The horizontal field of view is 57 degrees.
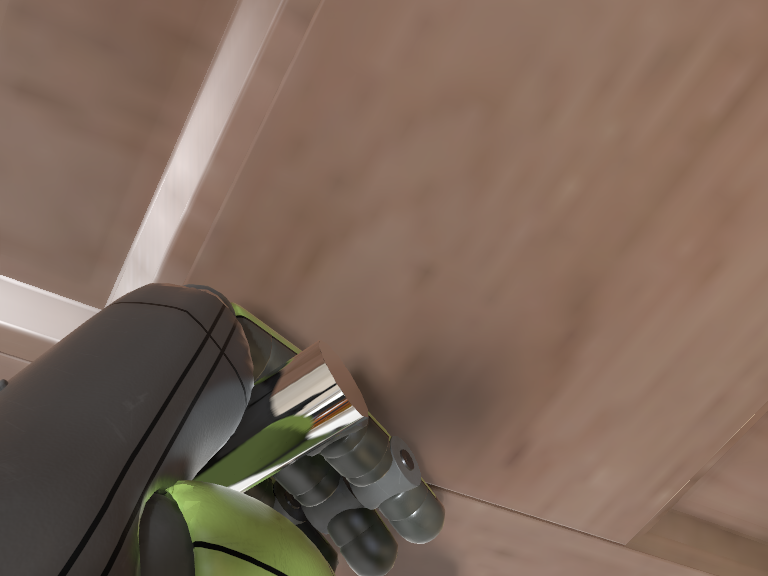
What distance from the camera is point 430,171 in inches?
6.69

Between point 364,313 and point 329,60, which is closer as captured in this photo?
point 329,60

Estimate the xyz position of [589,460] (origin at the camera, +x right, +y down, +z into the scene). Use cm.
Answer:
(6.6, 5.6, 22.9)

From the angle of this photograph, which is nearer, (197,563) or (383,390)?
(197,563)

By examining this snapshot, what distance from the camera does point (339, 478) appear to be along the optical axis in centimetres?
19.1

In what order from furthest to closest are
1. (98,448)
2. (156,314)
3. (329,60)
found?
1. (329,60)
2. (156,314)
3. (98,448)

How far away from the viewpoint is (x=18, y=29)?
146 mm

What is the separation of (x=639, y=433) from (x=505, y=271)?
80mm

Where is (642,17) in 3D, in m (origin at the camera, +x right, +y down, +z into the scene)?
(0.057, -0.060, 0.158)

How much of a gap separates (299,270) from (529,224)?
2.34 inches

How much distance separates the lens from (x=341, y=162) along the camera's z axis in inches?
6.52

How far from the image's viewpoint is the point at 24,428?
0.292 feet

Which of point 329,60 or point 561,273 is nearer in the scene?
point 329,60

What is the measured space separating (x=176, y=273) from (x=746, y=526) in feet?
0.783

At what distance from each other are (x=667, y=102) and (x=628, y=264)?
4.4 cm

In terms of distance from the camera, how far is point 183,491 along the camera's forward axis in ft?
0.326

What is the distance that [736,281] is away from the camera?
0.655 feet

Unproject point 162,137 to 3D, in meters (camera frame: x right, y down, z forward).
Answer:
(-0.053, -0.036, 0.169)

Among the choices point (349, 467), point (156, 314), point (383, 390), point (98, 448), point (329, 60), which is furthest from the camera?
point (383, 390)

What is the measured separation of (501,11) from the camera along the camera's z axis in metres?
0.153

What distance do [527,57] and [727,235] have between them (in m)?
0.078

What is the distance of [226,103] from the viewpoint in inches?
6.29

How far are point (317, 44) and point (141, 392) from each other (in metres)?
0.085
